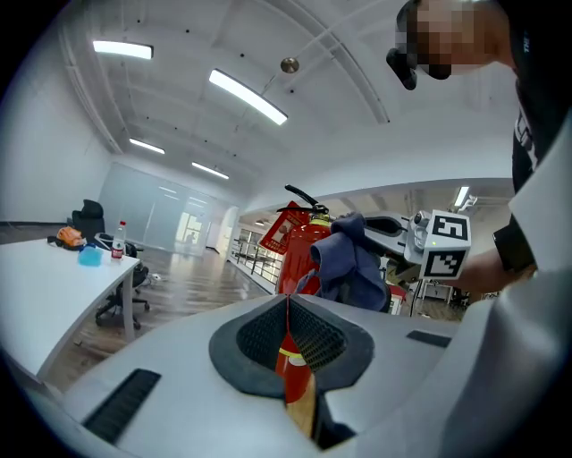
Point to the extinguisher, then give the depth in meters. Answer in JSON.
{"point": [298, 241], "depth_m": 0.25}
Is the camera closer to the surface at (256, 144) than to the surface at (165, 287)? Answer in JSON.
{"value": false}
